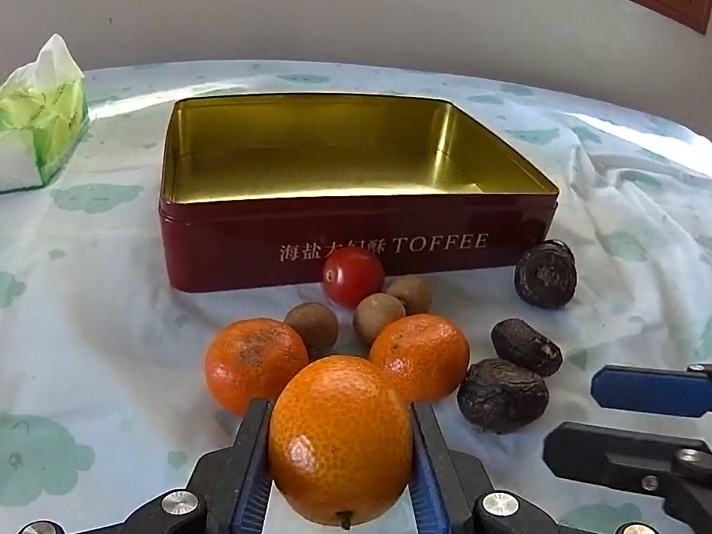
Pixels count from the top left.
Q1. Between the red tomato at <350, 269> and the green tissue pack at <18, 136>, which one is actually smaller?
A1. the red tomato

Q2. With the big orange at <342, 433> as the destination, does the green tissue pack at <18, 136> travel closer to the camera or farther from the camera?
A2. closer

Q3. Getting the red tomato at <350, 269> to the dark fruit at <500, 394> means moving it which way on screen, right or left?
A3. right

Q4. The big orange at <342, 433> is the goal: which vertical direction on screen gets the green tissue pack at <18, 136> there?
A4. down

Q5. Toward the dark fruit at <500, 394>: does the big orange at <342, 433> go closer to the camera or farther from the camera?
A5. farther

